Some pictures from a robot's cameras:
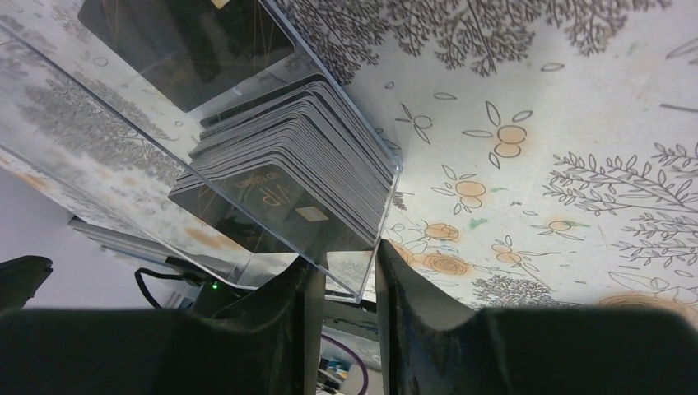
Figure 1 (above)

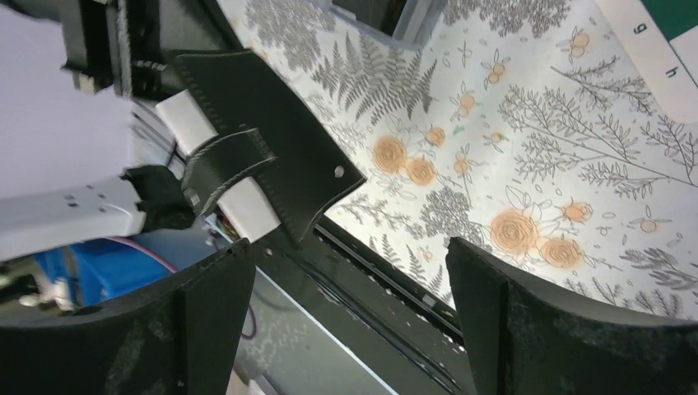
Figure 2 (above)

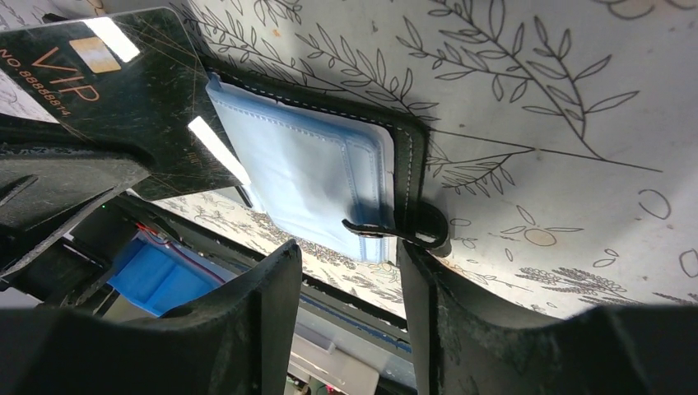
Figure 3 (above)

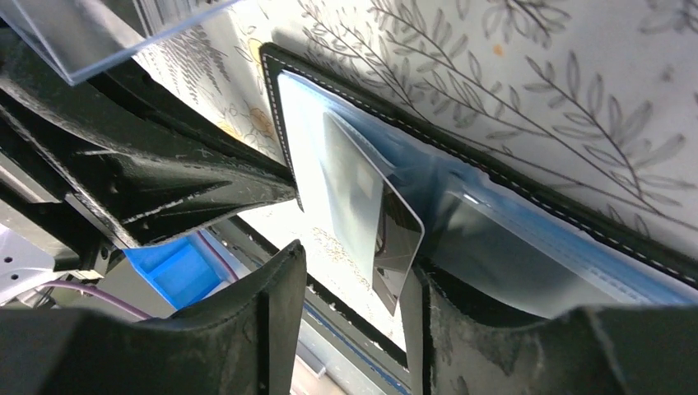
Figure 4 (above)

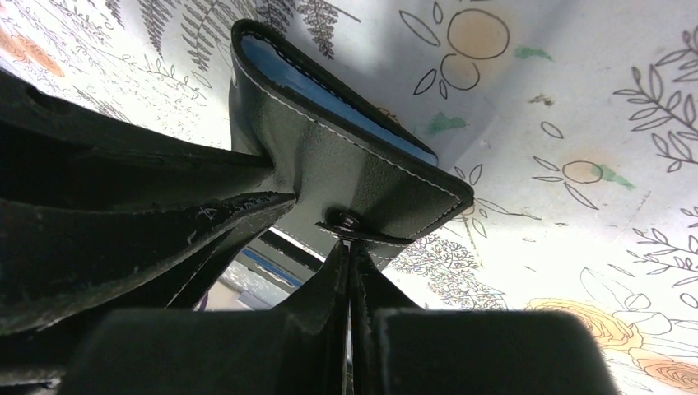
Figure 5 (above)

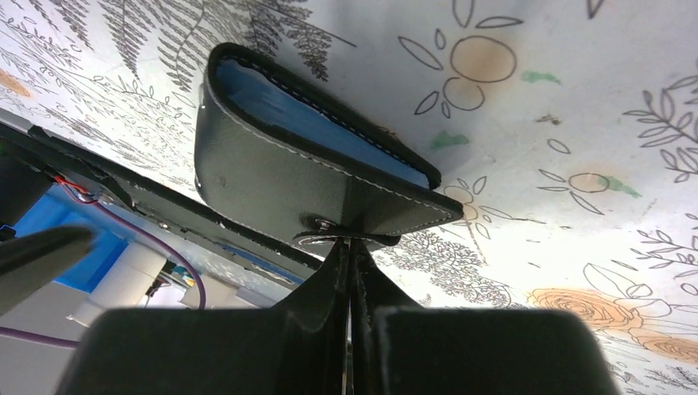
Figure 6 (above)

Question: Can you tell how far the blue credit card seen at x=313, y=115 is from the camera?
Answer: 3.8 inches.

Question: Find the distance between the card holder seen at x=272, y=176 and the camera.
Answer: 4.4 inches.

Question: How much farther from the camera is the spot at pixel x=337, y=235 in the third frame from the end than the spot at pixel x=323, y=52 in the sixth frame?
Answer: 3.6 inches.

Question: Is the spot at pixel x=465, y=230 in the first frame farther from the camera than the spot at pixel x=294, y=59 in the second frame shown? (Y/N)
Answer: N.

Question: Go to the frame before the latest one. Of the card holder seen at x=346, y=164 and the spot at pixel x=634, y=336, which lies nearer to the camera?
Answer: The card holder seen at x=346, y=164.

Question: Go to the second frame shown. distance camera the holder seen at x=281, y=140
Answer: 7.9 inches.

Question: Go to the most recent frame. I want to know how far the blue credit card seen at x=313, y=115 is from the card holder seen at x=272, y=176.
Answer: 1.0 inches.

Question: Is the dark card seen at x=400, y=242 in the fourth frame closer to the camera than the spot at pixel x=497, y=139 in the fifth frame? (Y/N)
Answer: N.

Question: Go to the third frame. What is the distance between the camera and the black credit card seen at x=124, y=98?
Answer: 4.7 inches.

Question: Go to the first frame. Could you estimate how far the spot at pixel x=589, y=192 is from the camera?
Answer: 5.3 inches.

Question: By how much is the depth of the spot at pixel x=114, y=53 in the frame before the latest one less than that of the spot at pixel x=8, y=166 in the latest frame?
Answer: 5.4 inches.

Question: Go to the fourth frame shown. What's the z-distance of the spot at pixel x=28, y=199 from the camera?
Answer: 5.1 inches.

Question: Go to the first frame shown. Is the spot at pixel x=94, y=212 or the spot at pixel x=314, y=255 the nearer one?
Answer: The spot at pixel x=314, y=255.

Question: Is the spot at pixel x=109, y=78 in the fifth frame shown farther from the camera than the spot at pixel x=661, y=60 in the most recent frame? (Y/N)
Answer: Y.

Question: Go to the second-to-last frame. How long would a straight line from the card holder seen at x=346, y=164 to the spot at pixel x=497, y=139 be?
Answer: 1.7 inches.

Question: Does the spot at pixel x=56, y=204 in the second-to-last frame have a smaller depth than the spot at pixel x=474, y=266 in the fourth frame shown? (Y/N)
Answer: Y.

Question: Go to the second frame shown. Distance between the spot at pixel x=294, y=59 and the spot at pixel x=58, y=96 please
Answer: 18.1 inches.

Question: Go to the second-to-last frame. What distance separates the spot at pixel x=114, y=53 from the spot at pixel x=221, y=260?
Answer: 4.5 inches.

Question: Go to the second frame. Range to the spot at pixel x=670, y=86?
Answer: 9.6 inches.

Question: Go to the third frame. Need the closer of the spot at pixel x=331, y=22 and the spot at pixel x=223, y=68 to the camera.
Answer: The spot at pixel x=331, y=22.

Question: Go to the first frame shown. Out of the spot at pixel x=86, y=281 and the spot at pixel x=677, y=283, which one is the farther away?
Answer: The spot at pixel x=86, y=281.

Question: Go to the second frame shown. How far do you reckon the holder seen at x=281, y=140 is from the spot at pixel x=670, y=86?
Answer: 10.5 inches.

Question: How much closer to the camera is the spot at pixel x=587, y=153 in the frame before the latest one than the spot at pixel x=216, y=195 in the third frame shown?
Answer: 6.3 inches.

